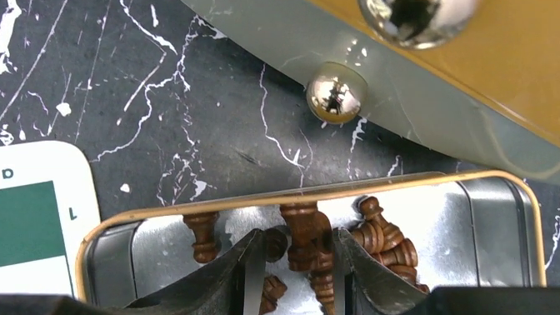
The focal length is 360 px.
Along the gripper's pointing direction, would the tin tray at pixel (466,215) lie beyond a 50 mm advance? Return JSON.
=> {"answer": false}
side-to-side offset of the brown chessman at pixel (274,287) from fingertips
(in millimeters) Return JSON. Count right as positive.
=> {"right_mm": -12}
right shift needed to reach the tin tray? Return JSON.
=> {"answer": true}
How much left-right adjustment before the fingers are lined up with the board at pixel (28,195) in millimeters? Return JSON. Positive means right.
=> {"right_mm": -132}
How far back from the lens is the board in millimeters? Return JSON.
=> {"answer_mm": 174}
